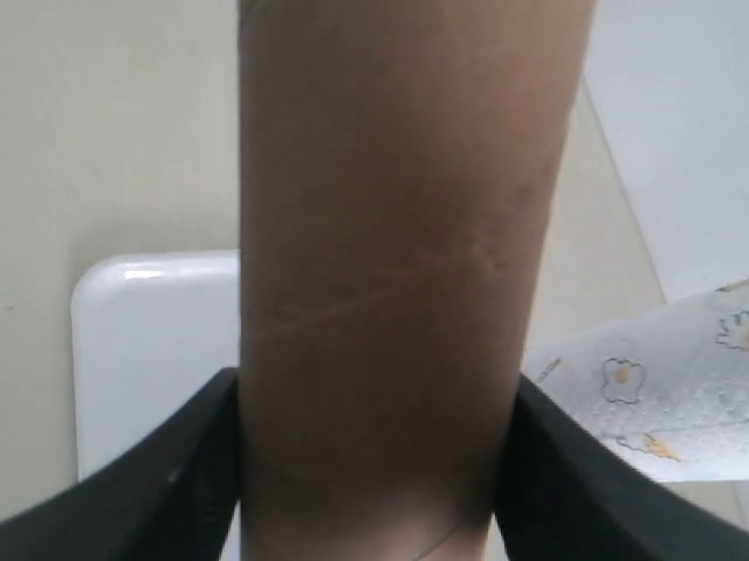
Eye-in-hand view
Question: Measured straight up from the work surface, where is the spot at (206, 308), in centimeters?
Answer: 0.0 cm

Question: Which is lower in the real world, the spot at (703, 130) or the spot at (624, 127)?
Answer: The spot at (624, 127)

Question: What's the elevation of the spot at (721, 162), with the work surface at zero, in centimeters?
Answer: 9.5 cm

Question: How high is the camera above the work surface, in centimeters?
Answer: 36.2 cm

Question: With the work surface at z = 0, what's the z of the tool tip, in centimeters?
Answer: 25.0 cm

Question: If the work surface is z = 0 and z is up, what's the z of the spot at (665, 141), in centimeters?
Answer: 5.7 cm

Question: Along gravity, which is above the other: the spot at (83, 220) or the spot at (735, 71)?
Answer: The spot at (735, 71)

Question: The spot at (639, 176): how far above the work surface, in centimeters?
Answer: 1.9 cm

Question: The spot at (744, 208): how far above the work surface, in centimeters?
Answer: 9.7 cm

